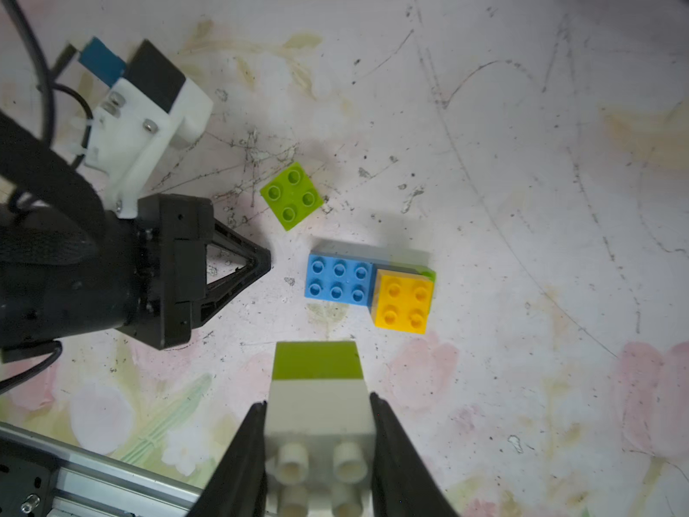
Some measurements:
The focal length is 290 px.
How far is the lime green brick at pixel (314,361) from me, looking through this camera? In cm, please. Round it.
~10cm
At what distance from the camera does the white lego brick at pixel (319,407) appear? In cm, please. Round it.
~9cm
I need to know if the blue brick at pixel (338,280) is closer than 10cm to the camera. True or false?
False
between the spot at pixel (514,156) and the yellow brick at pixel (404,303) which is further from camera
The spot at pixel (514,156)
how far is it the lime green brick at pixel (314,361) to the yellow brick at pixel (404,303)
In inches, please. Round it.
~4in
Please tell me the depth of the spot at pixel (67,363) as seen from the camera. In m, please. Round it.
~0.23m
